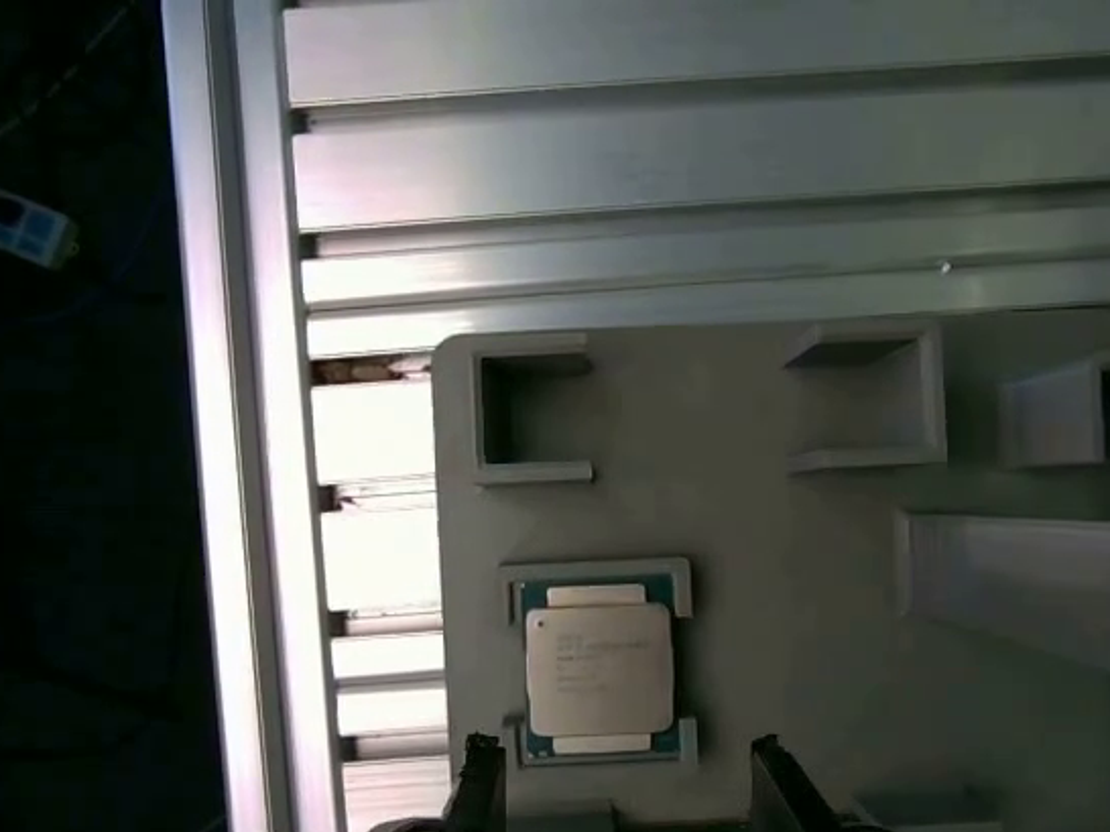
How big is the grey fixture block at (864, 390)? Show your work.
Physical size ≈ 3.7 cm
Edges: (862, 324), (868, 466)
Size in the image = √((868 - 862)² + (466 - 324)²) = 142 px
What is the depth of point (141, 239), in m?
1.067
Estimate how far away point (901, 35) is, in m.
0.253
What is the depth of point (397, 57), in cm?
25.2
